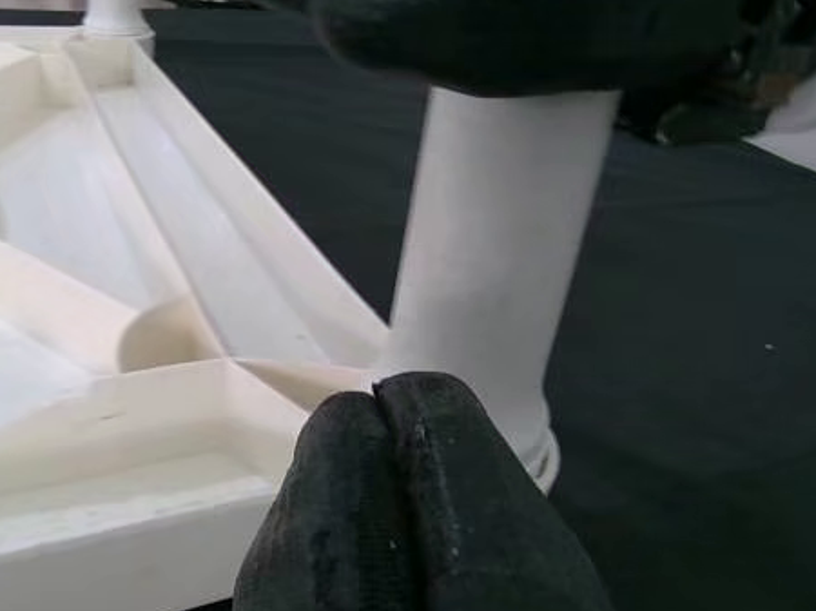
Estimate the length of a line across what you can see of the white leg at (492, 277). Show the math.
Actual size: about 3.8 cm
Opposite edges: (402, 263), (567, 289)
Size in the image = sqrt((567 - 402)^2 + (289 - 263)^2) = 167 px
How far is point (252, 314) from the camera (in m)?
0.25
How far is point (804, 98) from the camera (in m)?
0.14
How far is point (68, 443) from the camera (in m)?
0.18
